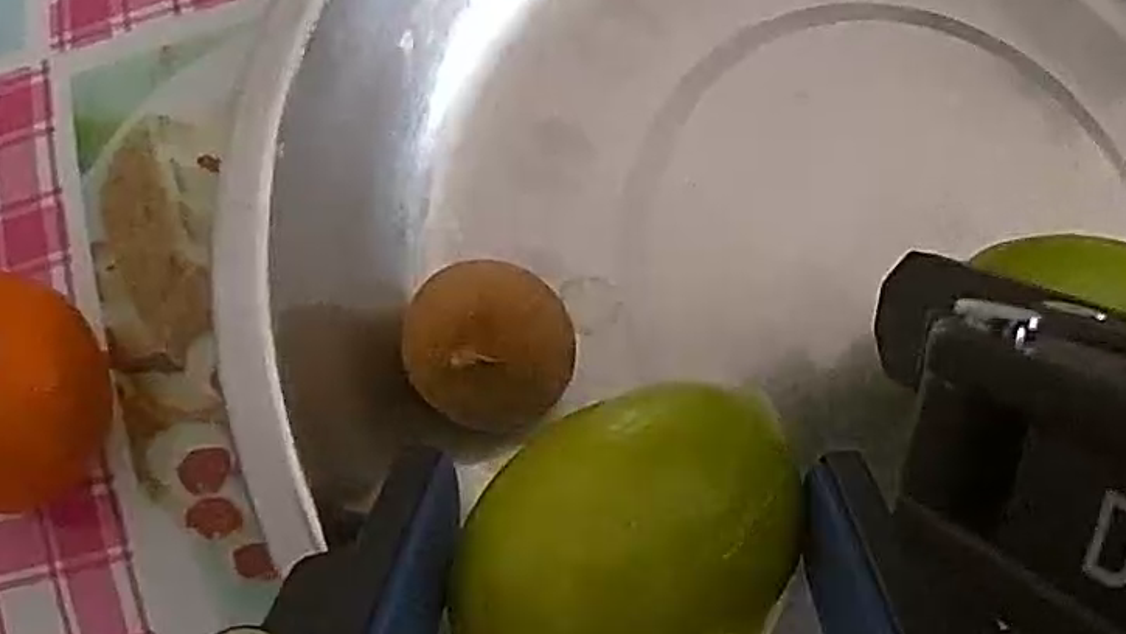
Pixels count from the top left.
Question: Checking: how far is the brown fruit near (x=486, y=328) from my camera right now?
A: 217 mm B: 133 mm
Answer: B

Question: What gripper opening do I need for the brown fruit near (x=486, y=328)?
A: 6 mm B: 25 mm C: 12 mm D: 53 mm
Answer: B

